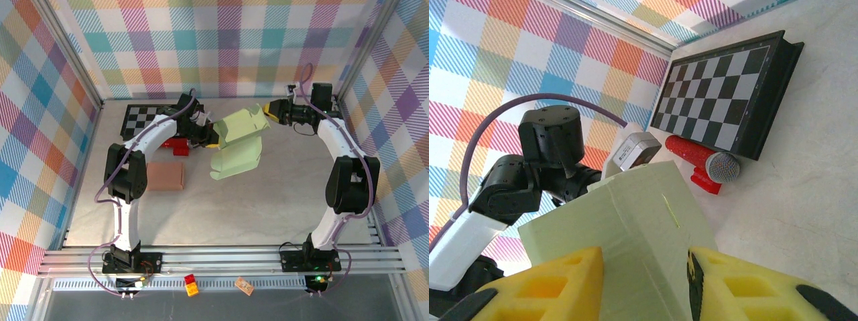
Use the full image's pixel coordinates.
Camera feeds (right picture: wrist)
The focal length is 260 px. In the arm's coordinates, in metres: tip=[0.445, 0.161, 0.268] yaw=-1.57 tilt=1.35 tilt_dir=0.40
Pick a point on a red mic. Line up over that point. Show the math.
Red mic: at (700, 160)
Spot straight below the gripper: (656, 262)
Error right in the picture: about -0.178 m, after correcting for the viewing angle (in raw pixels, the point is right of the landing spot)
Error up in the picture: about 0.250 m
Picture right, in the arm's axes = (cos(yaw), sin(yaw)) = (cos(-1.57), sin(-1.57)) = (0.001, -1.000)
Picture up, in the arm's axes = (-sin(yaw), cos(yaw)) = (1.000, 0.001)
Move = error right * picture right + error up * picture up = -0.178 * (0.001, -1.000) + 0.250 * (1.000, 0.001) = (0.250, 0.178) m
Goal = tip + move = (0.445, 0.161) + (0.250, 0.178) = (0.695, 0.339) m
Length of the move = sqrt(0.250^2 + 0.178^2) = 0.307 m
Already lined up (within 0.02 m)? 0.307 >= 0.02, so no
